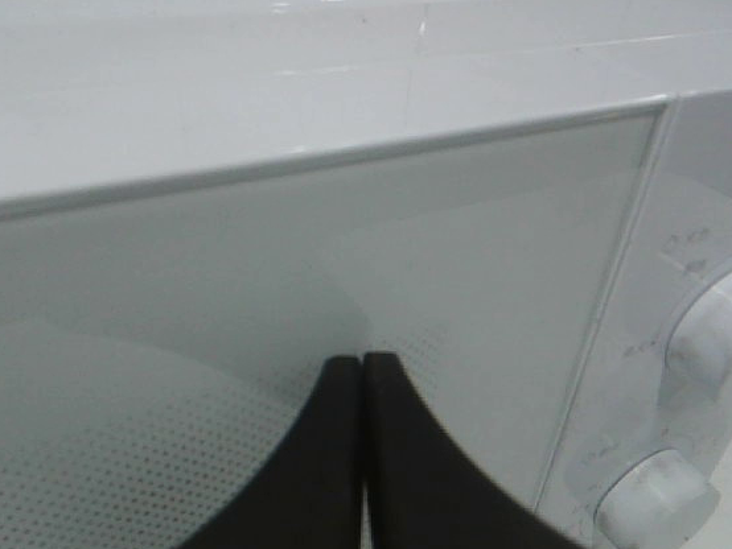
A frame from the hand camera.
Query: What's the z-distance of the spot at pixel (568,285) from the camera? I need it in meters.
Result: 0.147 meters
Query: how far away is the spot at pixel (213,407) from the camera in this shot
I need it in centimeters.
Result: 11.5 centimeters
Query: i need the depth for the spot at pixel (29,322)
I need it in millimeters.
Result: 93 millimeters
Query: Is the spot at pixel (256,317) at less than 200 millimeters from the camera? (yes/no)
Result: yes
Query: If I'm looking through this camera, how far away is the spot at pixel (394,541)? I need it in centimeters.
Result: 6.7 centimeters
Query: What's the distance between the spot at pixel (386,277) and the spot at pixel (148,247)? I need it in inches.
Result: 1.7 inches
